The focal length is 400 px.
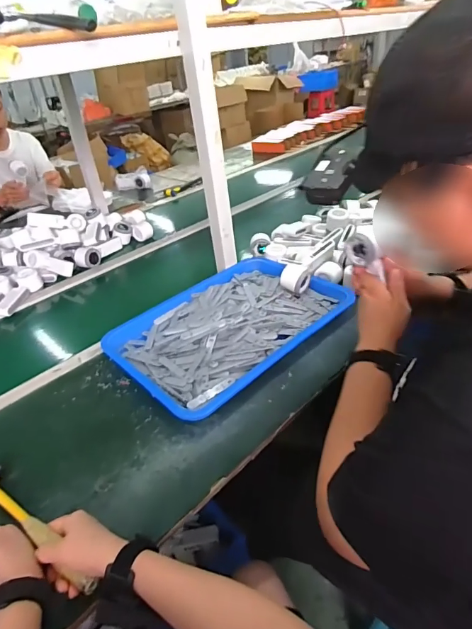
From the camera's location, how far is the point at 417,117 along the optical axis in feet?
1.116

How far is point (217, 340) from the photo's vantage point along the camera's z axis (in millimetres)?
787

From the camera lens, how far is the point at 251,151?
2337 millimetres

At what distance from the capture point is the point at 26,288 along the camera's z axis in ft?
3.552

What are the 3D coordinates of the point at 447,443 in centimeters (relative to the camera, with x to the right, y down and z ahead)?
(24.0, 14.6, 45.1)

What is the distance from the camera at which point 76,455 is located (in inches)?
25.35

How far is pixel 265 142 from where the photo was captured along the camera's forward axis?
7.621 ft

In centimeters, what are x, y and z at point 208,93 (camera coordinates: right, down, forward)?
(-5.7, -45.2, 81.4)

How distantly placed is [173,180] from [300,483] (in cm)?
158.5

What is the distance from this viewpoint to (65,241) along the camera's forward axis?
1.221 meters

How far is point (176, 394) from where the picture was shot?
2.259 ft

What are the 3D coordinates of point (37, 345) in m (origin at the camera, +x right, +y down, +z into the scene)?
(-0.603, 0.094, 1.208)

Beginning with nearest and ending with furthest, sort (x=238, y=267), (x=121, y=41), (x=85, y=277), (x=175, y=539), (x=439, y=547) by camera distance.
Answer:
(x=439, y=547), (x=121, y=41), (x=175, y=539), (x=238, y=267), (x=85, y=277)

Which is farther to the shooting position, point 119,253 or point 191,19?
point 119,253

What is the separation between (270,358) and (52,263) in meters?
0.763

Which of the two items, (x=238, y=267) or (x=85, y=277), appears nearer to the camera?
(x=238, y=267)

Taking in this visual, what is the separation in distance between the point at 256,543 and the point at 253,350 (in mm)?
392

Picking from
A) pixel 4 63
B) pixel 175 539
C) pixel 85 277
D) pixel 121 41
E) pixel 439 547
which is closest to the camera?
pixel 439 547

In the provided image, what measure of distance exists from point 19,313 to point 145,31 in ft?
2.410

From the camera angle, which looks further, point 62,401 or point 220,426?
point 62,401

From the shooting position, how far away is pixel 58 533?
0.487 meters

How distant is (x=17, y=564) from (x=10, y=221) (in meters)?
1.735

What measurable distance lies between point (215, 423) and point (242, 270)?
0.472 m
